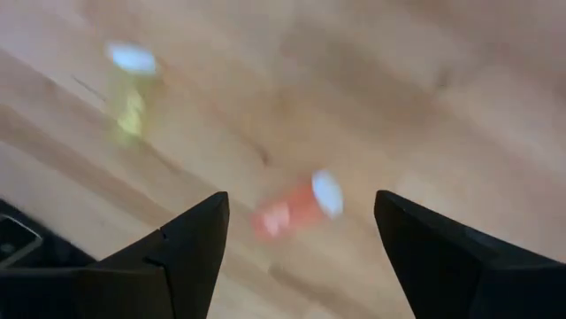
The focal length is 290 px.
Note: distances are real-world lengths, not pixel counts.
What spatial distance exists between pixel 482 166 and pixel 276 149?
0.131 meters

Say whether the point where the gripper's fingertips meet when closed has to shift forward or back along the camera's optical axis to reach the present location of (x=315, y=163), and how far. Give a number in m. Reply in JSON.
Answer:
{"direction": "forward", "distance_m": 0.088}

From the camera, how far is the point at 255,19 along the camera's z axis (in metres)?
0.175

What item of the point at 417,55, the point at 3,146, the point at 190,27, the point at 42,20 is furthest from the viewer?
the point at 3,146

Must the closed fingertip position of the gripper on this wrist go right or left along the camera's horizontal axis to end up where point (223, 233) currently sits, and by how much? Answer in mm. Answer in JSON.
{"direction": "left", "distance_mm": 30}

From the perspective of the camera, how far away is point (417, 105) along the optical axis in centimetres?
17.1

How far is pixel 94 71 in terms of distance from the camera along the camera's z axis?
0.210m

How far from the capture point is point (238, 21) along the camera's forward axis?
0.582ft

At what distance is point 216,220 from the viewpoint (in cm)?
8.5

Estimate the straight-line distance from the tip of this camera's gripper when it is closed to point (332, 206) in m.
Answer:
0.100

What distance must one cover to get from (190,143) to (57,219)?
0.555 feet

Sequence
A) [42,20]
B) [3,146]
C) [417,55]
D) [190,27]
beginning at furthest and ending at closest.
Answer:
[3,146] → [42,20] → [190,27] → [417,55]

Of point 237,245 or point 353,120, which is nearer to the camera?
point 353,120

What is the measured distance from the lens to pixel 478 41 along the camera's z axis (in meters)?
0.154

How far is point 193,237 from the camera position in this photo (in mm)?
70

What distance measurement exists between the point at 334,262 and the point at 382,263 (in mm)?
35

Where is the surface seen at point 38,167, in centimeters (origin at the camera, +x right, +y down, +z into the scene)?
(-21.7, 0.9, 25.1)

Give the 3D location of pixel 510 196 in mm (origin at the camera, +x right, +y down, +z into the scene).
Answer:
(144, 25, 177)

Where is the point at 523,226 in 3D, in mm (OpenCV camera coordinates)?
(155, 45, 181)

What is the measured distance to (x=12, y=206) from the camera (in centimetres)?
27.2

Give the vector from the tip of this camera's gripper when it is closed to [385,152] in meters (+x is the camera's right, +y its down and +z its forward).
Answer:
(0.057, -0.021, 0.075)

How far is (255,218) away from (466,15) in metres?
0.186

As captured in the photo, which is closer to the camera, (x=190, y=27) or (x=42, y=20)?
(x=190, y=27)

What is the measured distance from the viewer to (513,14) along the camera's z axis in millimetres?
148

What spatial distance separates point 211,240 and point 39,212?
28.3 centimetres

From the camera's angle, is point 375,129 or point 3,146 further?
point 3,146

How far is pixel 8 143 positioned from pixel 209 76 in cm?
20.6
